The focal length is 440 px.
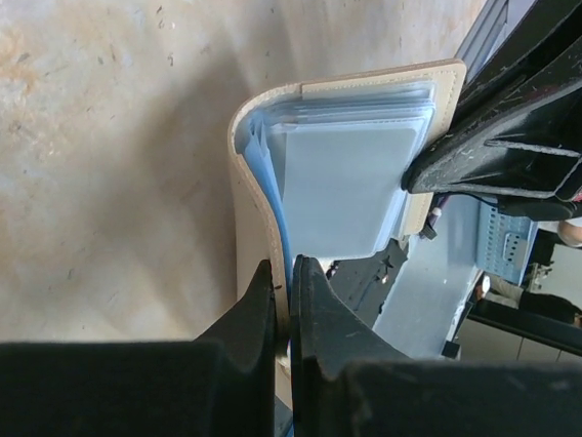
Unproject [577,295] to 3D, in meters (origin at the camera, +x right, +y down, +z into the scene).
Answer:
(2.746, 0.741, 4.218)

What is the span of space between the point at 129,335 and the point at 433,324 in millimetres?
572

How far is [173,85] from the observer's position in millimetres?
152

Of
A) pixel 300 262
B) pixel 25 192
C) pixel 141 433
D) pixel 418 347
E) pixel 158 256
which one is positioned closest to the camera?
pixel 141 433

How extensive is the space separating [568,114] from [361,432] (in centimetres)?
20.3

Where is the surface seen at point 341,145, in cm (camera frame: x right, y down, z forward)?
(1.8, -2.6, 15.9)

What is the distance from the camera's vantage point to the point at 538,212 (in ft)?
1.185

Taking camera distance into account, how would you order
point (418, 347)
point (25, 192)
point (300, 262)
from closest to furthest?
point (25, 192), point (300, 262), point (418, 347)

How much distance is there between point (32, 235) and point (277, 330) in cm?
7.9

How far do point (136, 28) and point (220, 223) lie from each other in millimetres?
85

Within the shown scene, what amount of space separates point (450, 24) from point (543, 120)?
0.255 metres

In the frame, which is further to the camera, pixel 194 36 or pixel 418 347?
pixel 418 347

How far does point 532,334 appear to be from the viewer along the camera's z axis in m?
4.040

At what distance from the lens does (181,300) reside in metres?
0.183

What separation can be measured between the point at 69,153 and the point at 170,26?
0.054 meters

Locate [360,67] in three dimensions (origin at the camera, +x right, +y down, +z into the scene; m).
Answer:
(0.042, -0.092, 0.268)

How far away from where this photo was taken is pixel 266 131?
14.8cm

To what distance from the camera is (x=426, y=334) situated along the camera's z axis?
0.624m

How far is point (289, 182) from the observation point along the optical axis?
163mm

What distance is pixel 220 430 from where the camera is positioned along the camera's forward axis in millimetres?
33

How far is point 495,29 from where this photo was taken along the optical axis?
21.89 inches

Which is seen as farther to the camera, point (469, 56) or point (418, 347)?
point (418, 347)

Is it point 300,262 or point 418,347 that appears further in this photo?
point 418,347
